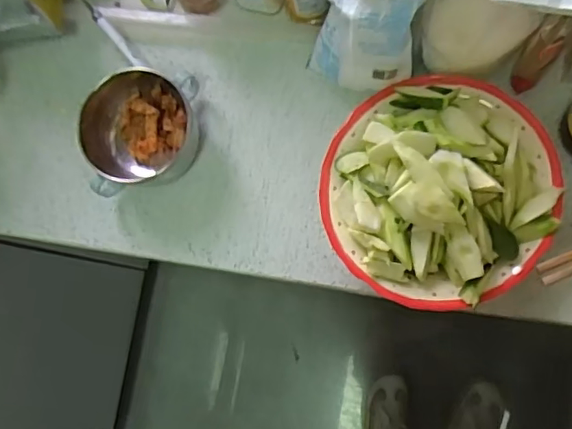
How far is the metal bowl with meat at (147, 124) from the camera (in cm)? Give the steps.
Edge pixels: (139, 67), (139, 184)
Physical span ≈ 11.7 cm
Span in pixels = 184 − 67 = 117 px
Focal length ≈ 540 px
Depth = focal length × physical span / span in pixels = 540 × 11.7 / 117 = 54.0 cm
